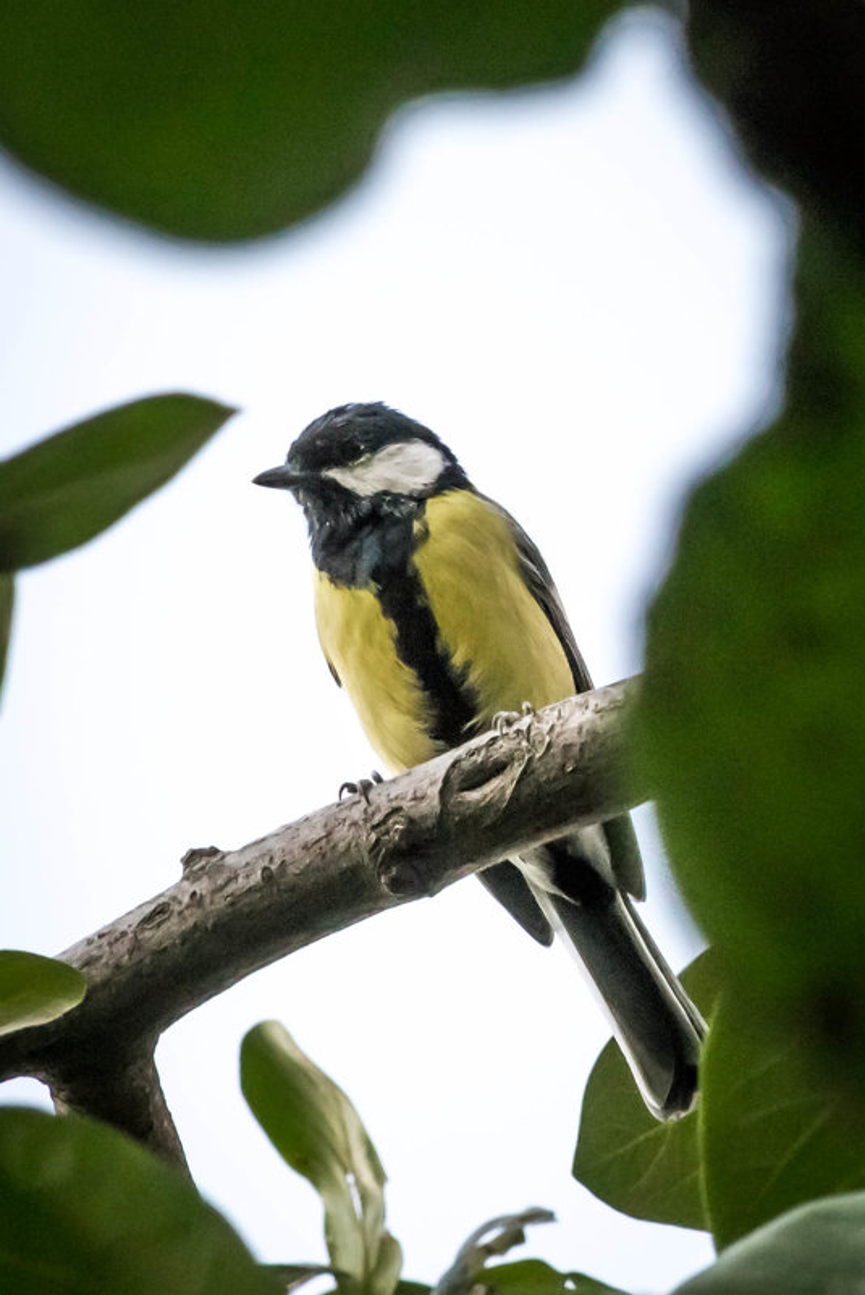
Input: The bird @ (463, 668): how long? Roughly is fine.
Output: 132 millimeters.
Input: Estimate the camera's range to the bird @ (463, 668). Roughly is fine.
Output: 344 millimeters.
